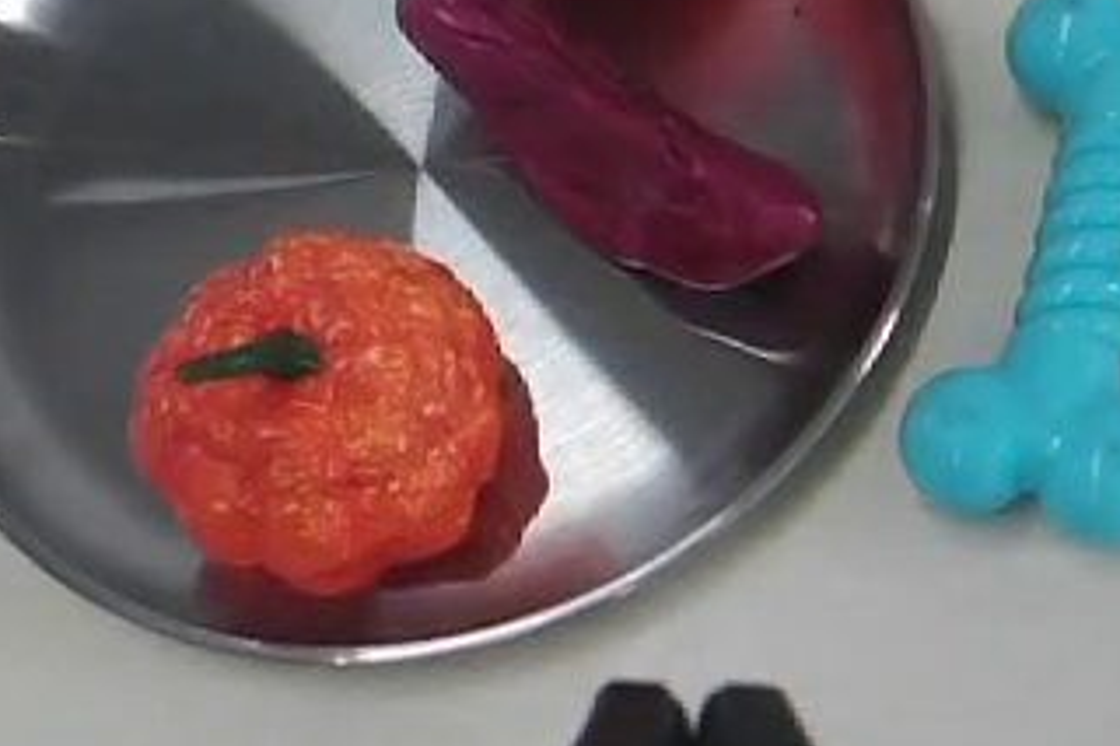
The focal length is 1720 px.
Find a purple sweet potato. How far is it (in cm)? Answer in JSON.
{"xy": [603, 124], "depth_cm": 39.0}
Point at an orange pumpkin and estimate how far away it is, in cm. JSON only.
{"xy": [320, 408], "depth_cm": 35.5}
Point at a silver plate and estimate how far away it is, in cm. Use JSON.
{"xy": [96, 103], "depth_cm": 45.0}
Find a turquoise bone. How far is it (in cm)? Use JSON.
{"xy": [1093, 250], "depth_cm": 37.6}
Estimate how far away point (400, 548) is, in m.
0.36
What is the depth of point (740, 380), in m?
0.40
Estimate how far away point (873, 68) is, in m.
0.42
